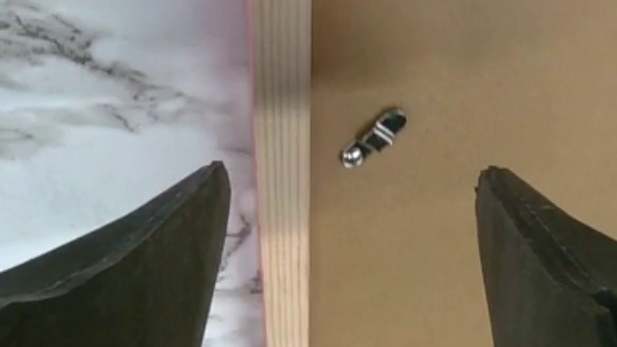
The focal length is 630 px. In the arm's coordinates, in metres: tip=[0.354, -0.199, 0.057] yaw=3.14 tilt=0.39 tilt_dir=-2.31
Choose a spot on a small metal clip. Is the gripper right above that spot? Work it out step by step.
Small metal clip: pixel (384, 129)
Where the gripper would land: (327, 105)
Error right in the picture ≈ 0.016 m
Error up in the picture ≈ -0.011 m
Picture right, in the arm's axes = (cos(yaw), sin(yaw)) = (cos(3.14), sin(3.14)) = (-1.000, 0.002)
Picture up, in the arm's axes = (-sin(yaw), cos(yaw)) = (-0.002, -1.000)
Move = error right × picture right + error up × picture up = 0.016 × (-1.000, 0.002) + (-0.011) × (-0.002, -1.000) = (-0.016, 0.011) m
Goal = tip + move = (0.354, -0.199) + (-0.016, 0.011) = (0.338, -0.188) m
Length of the move = √((-0.016)² + 0.011²) = 0.019 m
Lined up (within 0.02 m)? 0.019 < 0.02, so yes
